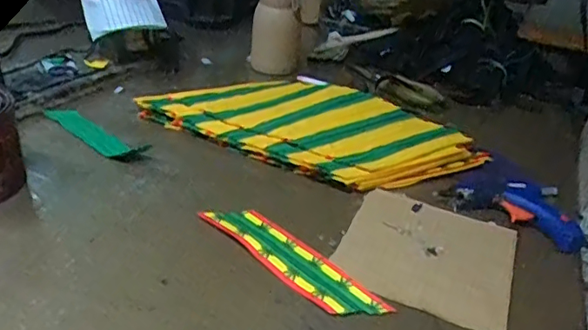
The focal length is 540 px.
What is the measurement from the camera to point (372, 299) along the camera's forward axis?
0.449 m

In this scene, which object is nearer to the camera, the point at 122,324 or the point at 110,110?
the point at 122,324

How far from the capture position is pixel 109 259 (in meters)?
0.460

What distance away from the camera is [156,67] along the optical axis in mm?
826

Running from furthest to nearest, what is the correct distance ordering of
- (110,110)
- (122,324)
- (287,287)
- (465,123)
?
(465,123)
(110,110)
(287,287)
(122,324)

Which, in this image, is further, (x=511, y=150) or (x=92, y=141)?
(x=511, y=150)

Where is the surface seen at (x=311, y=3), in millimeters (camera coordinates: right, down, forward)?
(39, -359, 1191)

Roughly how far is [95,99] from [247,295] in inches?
16.49

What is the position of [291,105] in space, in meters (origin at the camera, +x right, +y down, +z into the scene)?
(-0.003, -0.078, 0.706)

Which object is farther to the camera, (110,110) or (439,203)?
(110,110)

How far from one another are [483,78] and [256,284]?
700mm

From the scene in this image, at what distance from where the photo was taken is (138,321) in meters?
0.409

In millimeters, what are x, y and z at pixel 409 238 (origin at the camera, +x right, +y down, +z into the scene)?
(114, 73, 533)

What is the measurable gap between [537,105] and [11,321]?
837 millimetres

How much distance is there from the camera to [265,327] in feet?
1.369

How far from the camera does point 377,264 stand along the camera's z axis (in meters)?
0.492

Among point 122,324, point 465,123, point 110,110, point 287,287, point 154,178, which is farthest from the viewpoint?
point 465,123

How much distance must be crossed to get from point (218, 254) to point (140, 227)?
0.264 ft

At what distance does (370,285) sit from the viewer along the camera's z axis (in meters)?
0.466

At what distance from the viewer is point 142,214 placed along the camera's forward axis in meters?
0.518

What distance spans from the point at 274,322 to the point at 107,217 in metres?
0.196

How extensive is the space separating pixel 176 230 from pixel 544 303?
33.8cm

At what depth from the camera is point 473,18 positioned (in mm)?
994
